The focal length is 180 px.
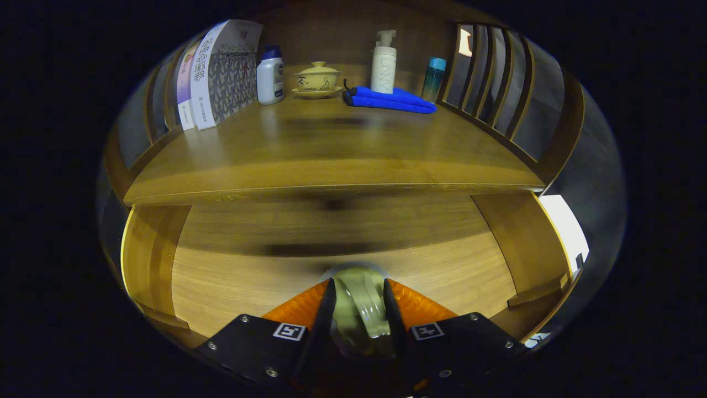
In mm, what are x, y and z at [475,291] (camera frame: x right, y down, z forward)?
(139, 115, 159)

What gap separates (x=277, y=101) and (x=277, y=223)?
222 millimetres

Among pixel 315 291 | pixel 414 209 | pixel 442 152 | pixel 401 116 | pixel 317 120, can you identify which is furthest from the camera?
pixel 414 209

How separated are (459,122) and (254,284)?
39.2 cm

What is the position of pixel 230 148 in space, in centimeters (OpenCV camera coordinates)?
(-11.1, -5.7, 12.1)

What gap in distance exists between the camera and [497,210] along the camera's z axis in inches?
8.46

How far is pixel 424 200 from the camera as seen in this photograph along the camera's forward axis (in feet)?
0.839

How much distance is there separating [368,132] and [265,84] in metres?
0.202

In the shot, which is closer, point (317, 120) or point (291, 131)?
point (291, 131)

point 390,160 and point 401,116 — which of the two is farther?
point 401,116

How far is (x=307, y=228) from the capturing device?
8.08 inches

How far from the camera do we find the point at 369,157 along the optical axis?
0.122 metres

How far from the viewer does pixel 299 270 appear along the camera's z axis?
0.550ft

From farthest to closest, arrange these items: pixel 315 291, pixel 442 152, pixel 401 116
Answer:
pixel 401 116, pixel 442 152, pixel 315 291

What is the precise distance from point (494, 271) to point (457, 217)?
0.357 ft

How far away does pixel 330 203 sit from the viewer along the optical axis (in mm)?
235

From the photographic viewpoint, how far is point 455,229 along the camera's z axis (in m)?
0.223

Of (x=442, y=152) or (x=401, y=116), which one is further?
(x=401, y=116)

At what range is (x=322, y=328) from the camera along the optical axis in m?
0.076

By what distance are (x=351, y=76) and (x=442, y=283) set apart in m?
0.447

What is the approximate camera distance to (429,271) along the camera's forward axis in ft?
0.587

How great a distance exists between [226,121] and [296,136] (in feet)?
0.483

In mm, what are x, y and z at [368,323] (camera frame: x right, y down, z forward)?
(7, 93, 101)
